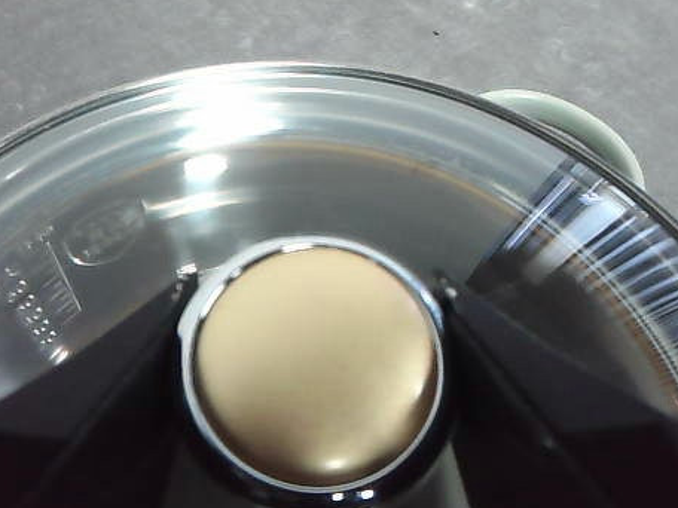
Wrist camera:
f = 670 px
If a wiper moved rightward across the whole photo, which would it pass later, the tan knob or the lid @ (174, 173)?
the tan knob
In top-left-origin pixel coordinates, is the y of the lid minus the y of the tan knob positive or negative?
negative
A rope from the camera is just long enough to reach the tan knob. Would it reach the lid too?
no
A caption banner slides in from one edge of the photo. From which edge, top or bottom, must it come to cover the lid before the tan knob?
top
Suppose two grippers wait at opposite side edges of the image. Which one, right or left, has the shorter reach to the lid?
left
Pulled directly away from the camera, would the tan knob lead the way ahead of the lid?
no
